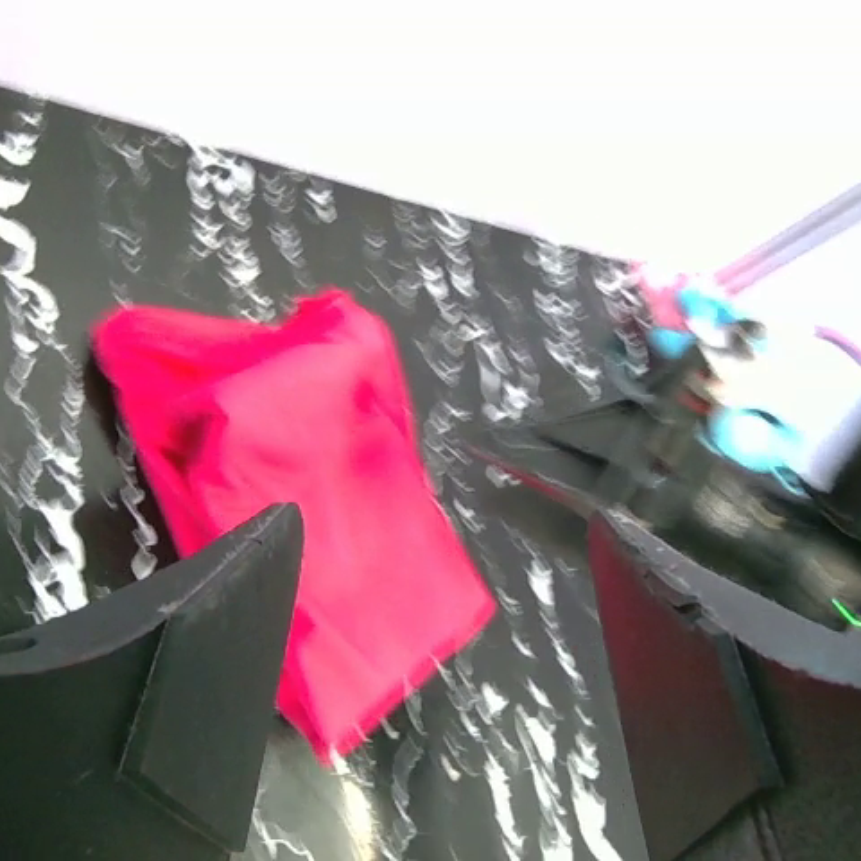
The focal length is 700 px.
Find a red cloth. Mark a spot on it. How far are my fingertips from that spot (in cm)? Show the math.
Where the fingertips would meet: at (445, 528), depth ≈ 14.9 cm
Red cloth: at (250, 417), depth ≈ 34.5 cm
Forward = object depth - fingertip depth = 34.5 - 14.9 = 19.6 cm
Right of the fingertips ≈ -9.9 cm
Down from the fingertips ≈ -2.9 cm
Distance = sqrt(forward^2 + right^2 + down^2) = sqrt(19.6^2 + (-9.9)^2 + (-2.9)^2) = 22.1 cm
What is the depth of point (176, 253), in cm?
44.2
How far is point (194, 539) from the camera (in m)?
0.358
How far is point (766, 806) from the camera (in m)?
0.068
